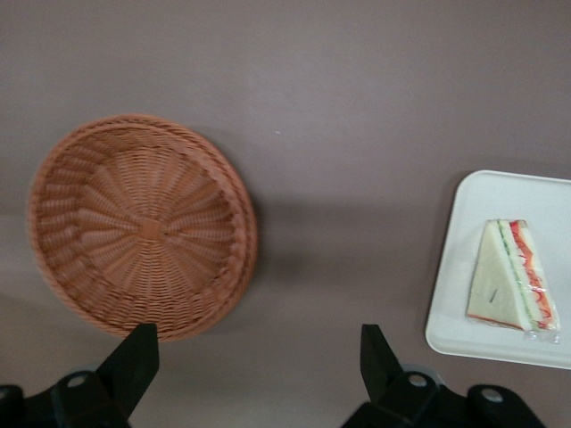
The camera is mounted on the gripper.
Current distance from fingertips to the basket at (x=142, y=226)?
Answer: Approx. 0.362 meters.
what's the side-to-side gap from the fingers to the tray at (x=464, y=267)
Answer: Right: 0.259 meters.
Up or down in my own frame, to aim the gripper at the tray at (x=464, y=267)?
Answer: Down.
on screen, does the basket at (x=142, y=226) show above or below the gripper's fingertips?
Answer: Above.
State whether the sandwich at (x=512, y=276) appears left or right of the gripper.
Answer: Right.
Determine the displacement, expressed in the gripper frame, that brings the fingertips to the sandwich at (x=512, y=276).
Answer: Right: 0.281 meters, down: 0.057 meters, forward: 0.238 meters.
